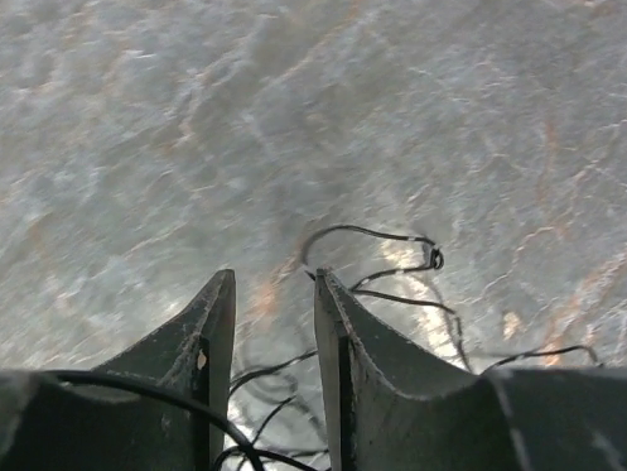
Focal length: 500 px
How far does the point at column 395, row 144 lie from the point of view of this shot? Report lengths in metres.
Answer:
0.188m, roughly.
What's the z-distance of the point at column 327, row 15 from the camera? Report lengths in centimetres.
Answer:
It's roughly 18.4cm from the lens.
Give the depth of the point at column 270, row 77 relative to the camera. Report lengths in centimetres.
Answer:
Somewhere near 18.7cm.
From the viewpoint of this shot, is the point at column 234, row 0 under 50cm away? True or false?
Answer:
true
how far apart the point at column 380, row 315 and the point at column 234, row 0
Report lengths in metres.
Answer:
Just about 0.134m.
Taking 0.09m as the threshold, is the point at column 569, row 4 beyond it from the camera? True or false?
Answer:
true
